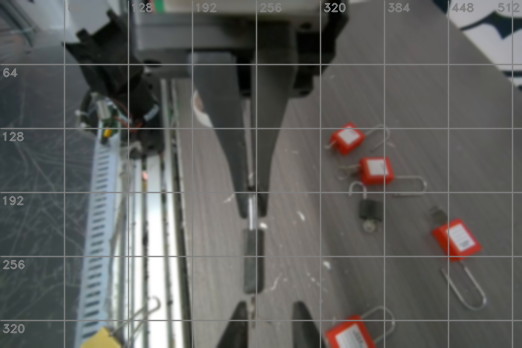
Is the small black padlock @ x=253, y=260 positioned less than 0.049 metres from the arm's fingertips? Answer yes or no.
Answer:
Yes.
